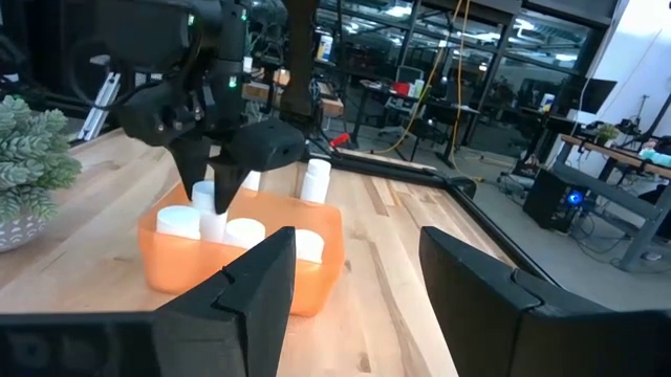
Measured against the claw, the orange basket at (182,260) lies left.
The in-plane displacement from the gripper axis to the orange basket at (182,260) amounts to 6 in to the left and 4 in down.
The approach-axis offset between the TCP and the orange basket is 6 in.
